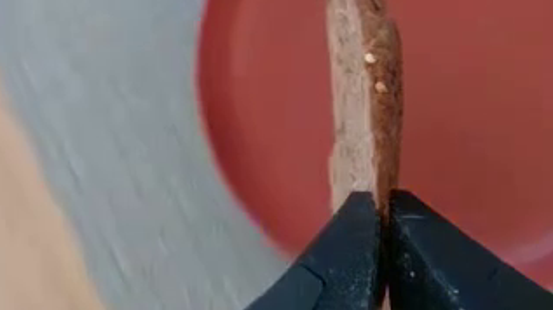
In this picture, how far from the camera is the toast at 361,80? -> 11.0 cm
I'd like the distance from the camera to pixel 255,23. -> 24.6 cm
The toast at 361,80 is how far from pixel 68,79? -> 22.2 cm
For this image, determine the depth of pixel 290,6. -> 24.4 cm
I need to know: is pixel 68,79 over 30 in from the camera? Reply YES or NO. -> NO
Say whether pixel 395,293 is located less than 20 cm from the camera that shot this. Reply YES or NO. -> YES
